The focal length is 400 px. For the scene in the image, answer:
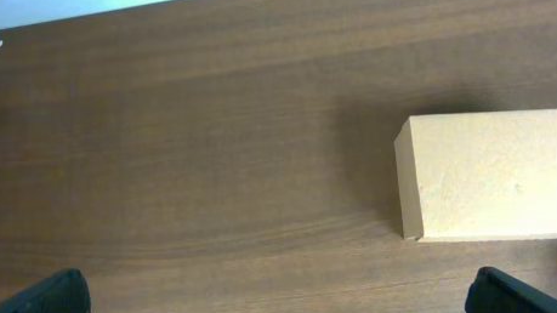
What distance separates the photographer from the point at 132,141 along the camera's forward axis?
1.935ft

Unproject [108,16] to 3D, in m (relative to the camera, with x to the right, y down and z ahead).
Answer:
(-0.285, -0.235, 0.658)

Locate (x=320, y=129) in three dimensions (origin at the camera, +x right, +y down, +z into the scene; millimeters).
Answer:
(61, -39, 562)

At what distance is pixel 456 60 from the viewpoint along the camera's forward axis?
0.567 m

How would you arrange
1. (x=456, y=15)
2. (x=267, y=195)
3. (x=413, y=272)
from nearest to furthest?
(x=413, y=272)
(x=267, y=195)
(x=456, y=15)

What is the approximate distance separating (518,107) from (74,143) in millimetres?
648

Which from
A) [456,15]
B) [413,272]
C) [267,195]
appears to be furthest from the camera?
[456,15]

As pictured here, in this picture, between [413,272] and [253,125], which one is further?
[253,125]

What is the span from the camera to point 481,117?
436 mm

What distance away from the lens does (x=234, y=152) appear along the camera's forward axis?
56.7 centimetres

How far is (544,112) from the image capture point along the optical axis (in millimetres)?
429

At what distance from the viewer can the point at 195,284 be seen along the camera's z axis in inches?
20.50

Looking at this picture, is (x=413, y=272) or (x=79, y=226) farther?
(x=79, y=226)

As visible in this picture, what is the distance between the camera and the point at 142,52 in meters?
0.631

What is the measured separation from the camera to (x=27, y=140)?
61.0 cm

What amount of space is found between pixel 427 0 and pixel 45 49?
0.625 m

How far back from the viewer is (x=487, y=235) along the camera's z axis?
16.18 inches

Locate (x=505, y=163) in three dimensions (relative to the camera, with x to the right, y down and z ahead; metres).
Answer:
(0.245, 0.007, 0.419)

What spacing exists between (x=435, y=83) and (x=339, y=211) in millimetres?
234

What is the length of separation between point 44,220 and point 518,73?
712mm

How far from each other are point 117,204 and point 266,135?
0.767ft

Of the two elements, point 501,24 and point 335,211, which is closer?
point 335,211

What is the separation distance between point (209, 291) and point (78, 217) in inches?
8.64
